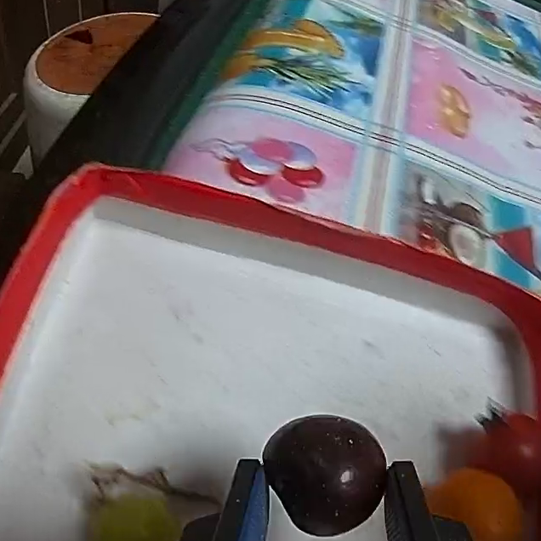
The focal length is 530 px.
Operator: Is it untrue that the orange fruit @ (x=470, y=495) is not right of the dark plum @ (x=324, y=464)?
Robot: yes
Operator: To centre the green grape @ (x=135, y=530) in the next shot, should the wrist yaw left or right?
Robot: left
Operator: Reading the scene right to left like a line of text, which comes first, the dark plum or the green grape @ (x=135, y=530)?
Robot: the dark plum
